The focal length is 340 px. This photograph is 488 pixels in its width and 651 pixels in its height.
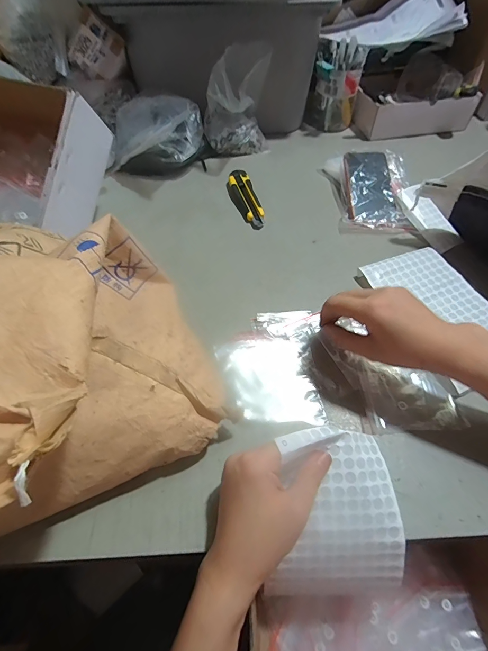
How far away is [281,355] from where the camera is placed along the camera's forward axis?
16.04 inches

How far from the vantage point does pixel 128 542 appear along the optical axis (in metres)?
0.301

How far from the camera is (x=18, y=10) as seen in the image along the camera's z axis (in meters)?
0.559

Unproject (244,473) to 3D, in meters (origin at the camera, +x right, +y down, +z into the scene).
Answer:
(0.001, 0.118, 0.269)

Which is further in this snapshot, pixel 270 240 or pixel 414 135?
pixel 414 135

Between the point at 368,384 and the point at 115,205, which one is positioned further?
the point at 115,205

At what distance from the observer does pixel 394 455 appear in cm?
34.4

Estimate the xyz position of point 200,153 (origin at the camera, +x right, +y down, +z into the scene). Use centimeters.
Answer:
(-8.9, -35.2, 69.1)

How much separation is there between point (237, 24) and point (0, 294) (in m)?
0.603

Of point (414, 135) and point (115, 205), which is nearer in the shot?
point (115, 205)

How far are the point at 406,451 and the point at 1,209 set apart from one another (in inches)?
25.18

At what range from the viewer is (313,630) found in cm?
35.0

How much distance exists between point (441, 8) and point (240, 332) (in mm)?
831

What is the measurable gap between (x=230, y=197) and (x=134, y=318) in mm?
358

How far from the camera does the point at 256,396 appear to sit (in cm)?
37.8

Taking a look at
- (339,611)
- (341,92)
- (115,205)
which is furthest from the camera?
(341,92)

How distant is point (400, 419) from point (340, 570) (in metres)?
0.157

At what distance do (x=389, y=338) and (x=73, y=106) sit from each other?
0.469 meters

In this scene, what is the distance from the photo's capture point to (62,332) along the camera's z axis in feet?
0.722

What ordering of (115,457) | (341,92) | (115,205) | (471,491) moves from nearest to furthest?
(115,457), (471,491), (115,205), (341,92)

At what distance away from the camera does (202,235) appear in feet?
1.847

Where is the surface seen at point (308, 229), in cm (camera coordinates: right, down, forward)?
(10.6, -15.7, 55.7)

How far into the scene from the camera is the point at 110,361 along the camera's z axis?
0.312 m
